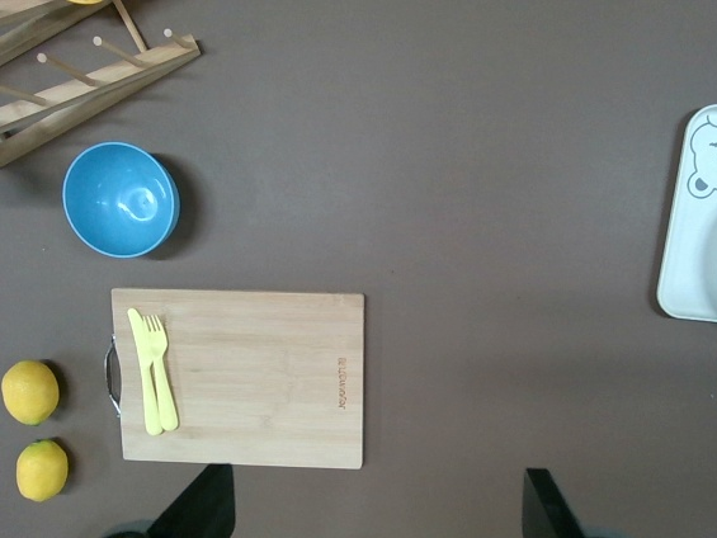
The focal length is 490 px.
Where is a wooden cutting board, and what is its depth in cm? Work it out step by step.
Location: (267, 364)
Edge pixels: (121, 375), (362, 381)
Size in pixels = sqrt((362 - 121)^2 + (381 - 375)^2) = 241 px
True size ≈ 32.2 cm
Distance = focal length * true size / size in pixels = 490 * 32.2 / 241 = 65.5 cm
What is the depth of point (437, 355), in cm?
65.4
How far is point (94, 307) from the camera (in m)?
0.65
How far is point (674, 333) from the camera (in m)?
0.65
